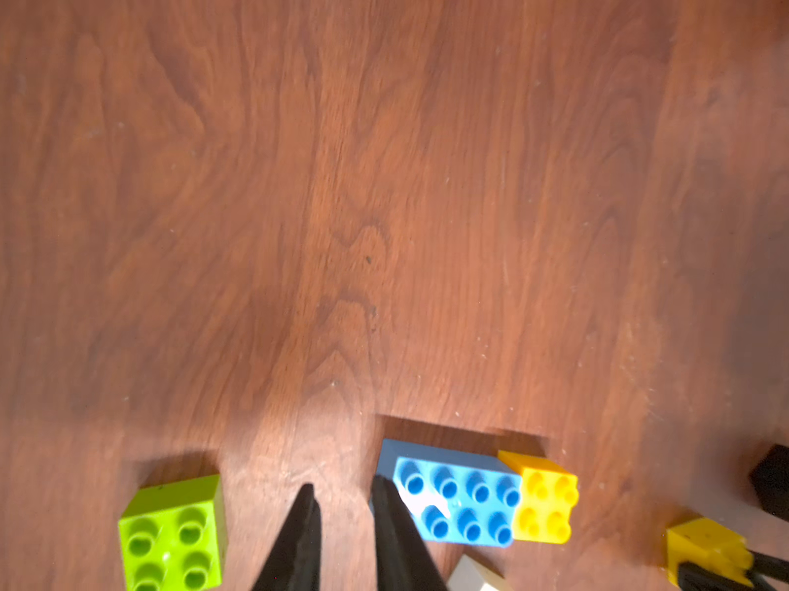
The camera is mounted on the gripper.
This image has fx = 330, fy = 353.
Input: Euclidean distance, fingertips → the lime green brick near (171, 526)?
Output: Approximately 7.4 centimetres
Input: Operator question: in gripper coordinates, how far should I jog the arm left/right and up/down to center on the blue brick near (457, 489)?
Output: Right by 4.4 centimetres and down by 4.2 centimetres
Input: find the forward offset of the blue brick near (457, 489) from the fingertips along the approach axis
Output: Approximately 2.9 centimetres
